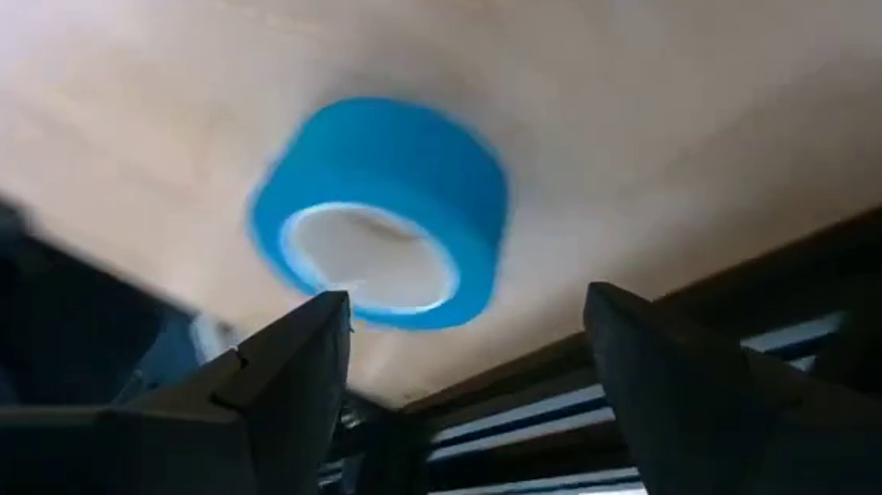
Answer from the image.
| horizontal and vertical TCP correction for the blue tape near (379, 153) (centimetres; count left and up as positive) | 1.9, 3.1 |
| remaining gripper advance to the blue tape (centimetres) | 0.9 |
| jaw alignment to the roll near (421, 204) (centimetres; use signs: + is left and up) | 1.0, 2.2 |
